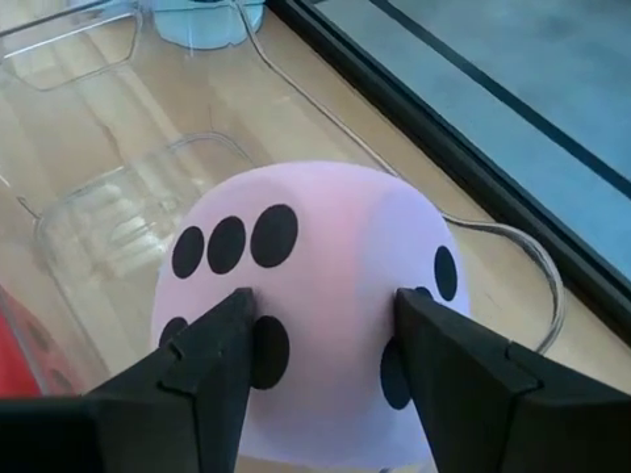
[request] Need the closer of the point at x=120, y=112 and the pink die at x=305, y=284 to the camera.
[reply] The pink die at x=305, y=284
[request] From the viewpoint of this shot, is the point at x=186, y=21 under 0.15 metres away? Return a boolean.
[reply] False
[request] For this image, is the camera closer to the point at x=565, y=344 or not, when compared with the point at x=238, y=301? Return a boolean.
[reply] False
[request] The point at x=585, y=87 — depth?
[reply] 1.68 metres
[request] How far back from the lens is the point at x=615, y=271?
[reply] 0.27 metres
